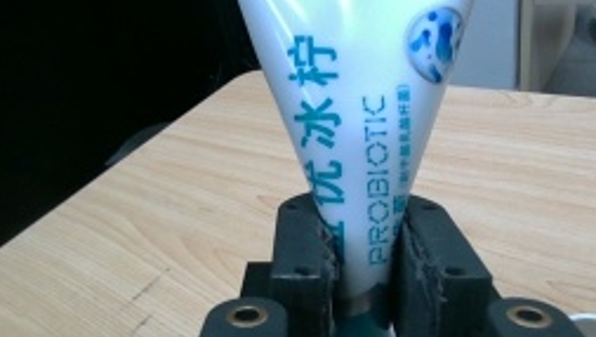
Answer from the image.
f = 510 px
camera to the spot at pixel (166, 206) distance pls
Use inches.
15.0 inches.
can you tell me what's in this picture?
a white tube with teal lettering is upright between black gripper jaws, above a light wood-grain table with a dark area off to the left.
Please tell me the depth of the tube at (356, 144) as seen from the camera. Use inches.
3.2 inches.
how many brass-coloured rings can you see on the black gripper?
two rings
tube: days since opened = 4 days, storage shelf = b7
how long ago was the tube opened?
it was opened 4 days ago.
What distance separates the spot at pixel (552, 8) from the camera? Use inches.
56.5 inches.
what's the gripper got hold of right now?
it's holding a white tube with teal writing on it.
